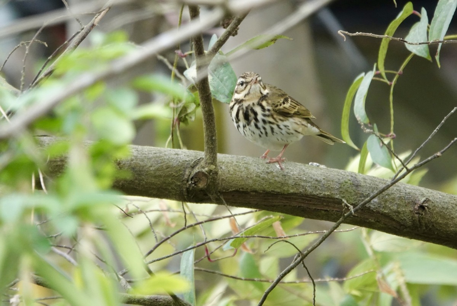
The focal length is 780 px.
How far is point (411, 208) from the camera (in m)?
0.84
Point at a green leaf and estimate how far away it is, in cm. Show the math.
Pixel: (347, 111)
Endpoints: (345, 143), (360, 73)
Size in pixels = √((360 - 345)² + (143 - 73)²) = 72 px
Physical size ≈ 8.5 cm
Distance = focal length · physical size / size in pixels = 780 · 8.5 / 72 = 92.1 cm
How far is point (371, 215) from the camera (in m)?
0.84
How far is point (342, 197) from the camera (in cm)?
83.9
